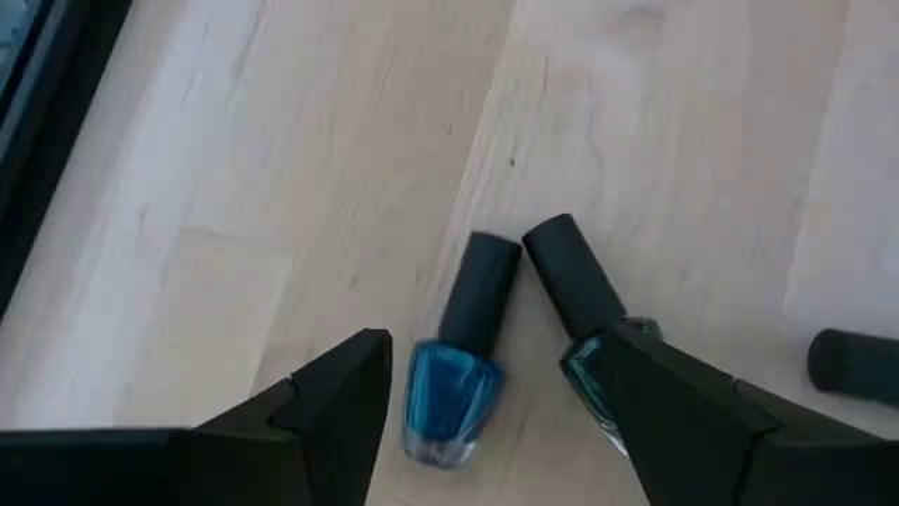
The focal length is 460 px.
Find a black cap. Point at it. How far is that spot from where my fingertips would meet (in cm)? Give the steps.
Where the fingertips would meet: pixel (495, 337), depth ≈ 11.0 cm
Black cap: pixel (482, 287), depth ≈ 11.9 cm
Forward = object depth − fingertip depth = 11.9 − 11.0 = 0.9 cm
Right of the fingertips ≈ -0.2 cm
Down from the fingertips ≈ -1.1 cm
Distance = √(forward² + right² + down²) = √(0.9² + (-0.2)² + (-1.1)²) = 1.4 cm
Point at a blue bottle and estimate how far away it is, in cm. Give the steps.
Position in the image: (454, 387)
Edges: (433, 466), (491, 235)
Apparent size = √((491 − 433)² + (466 − 235)²) = 238 px
True size ≈ 6.2 cm
Distance from the camera = focal length × true size / apparent size = 460 × 6.2 / 238 = 12.0 cm
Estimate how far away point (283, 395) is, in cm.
6.8
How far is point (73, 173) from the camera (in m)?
0.174
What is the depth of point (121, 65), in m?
0.177
